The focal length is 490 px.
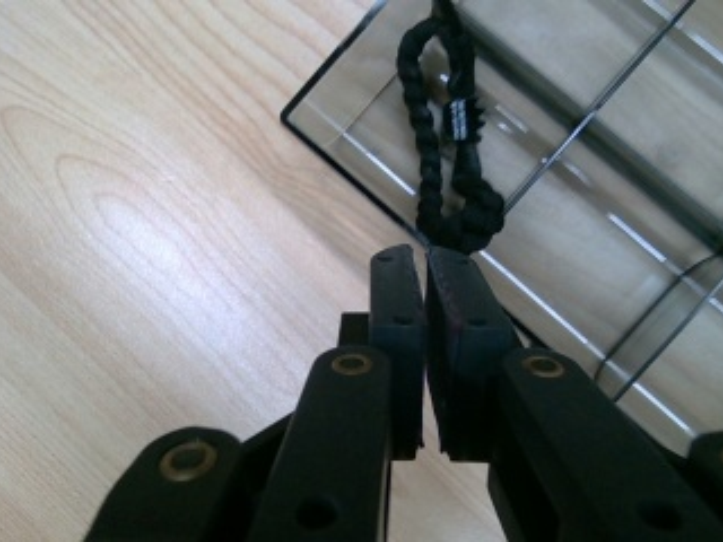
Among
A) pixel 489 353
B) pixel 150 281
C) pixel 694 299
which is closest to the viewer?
pixel 489 353

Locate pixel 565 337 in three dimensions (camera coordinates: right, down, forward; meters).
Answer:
(0.069, 0.023, 0.164)

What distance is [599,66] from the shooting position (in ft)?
0.534

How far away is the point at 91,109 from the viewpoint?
0.185m

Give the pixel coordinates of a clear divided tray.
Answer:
(626, 147)

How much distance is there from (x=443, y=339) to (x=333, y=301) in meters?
0.094

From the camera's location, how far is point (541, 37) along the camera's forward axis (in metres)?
0.165

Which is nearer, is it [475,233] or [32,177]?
[475,233]

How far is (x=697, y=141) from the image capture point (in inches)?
6.24

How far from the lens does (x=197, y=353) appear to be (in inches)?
7.05

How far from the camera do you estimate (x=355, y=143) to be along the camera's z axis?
0.567 feet

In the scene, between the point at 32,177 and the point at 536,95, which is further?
the point at 32,177

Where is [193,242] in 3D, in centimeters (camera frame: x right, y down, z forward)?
(-6.1, -1.0, 18.0)

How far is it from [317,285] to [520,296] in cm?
7.0

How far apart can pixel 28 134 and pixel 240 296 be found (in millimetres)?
103

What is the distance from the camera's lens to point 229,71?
0.588 ft

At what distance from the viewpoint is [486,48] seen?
0.167 metres

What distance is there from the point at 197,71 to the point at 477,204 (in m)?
0.112
